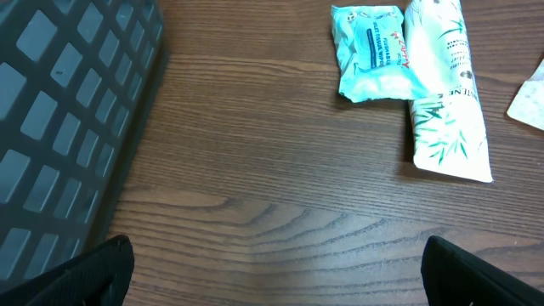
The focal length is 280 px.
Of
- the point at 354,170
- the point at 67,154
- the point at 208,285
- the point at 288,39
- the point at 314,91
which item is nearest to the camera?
the point at 67,154

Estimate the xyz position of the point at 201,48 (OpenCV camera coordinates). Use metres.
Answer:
(-0.086, -0.124, 0.326)

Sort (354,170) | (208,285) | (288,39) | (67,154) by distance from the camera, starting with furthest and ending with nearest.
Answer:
1. (288,39)
2. (354,170)
3. (208,285)
4. (67,154)

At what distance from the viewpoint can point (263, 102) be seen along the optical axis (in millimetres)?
287

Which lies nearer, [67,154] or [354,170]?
[67,154]

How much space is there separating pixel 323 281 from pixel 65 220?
7.43 inches

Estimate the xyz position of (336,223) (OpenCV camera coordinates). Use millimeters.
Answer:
(52, 58, 232)

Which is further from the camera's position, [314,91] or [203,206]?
[314,91]

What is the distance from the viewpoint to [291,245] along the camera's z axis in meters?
0.228

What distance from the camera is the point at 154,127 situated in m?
0.288

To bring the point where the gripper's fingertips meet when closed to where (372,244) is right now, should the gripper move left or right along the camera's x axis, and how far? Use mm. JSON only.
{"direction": "right", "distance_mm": 81}

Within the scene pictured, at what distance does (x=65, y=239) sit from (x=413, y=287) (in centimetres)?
25.1

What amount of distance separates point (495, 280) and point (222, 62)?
1.001 ft

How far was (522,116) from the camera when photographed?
0.831 feet

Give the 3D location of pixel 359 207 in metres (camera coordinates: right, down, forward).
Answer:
(0.073, 0.046, 0.235)

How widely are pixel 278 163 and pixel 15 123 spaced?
182mm

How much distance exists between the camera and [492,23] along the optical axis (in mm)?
301

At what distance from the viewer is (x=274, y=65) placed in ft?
1.003

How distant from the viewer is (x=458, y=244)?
216 mm

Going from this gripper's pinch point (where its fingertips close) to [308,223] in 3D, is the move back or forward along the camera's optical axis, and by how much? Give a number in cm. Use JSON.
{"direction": "forward", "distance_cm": 13.9}

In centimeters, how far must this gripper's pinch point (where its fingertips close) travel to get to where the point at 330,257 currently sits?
14.4

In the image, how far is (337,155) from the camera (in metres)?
0.256

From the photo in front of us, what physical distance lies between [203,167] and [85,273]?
7.64 inches

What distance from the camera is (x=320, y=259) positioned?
0.222m

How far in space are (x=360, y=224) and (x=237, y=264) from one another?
10.7 cm

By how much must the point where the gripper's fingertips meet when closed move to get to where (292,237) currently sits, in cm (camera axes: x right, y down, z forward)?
(1.7, 3.6, 13.5)

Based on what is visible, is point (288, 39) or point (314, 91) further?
point (288, 39)
